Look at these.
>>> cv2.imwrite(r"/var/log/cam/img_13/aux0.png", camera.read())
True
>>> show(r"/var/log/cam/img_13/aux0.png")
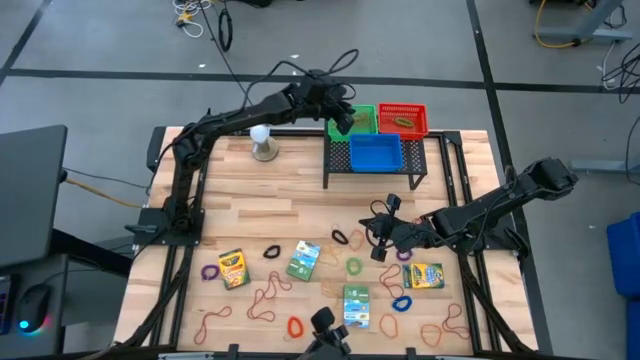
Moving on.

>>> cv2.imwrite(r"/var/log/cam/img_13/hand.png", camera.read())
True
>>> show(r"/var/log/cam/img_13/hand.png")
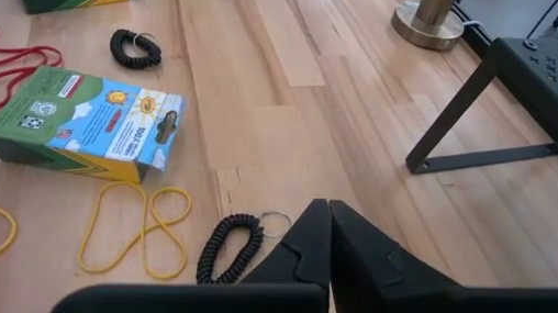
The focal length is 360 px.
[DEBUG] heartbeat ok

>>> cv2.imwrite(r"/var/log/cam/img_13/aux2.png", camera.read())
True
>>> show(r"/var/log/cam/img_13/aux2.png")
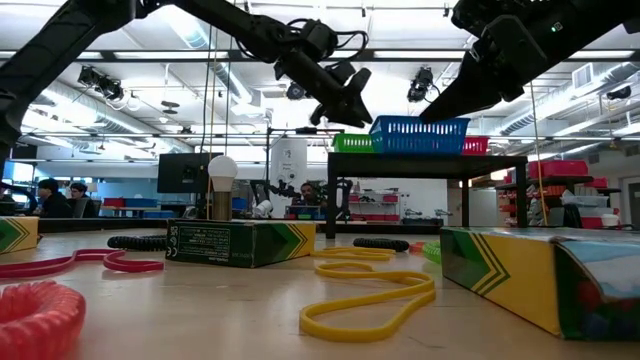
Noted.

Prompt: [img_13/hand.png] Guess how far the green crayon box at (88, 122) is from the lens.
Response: 25.5 cm

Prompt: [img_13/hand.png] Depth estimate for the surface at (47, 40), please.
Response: 33.6 cm

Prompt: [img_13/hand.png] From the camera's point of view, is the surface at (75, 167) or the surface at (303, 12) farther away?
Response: The surface at (303, 12)

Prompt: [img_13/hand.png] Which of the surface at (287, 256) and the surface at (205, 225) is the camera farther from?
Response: The surface at (205, 225)

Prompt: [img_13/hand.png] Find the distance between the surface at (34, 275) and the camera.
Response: 21.5 cm

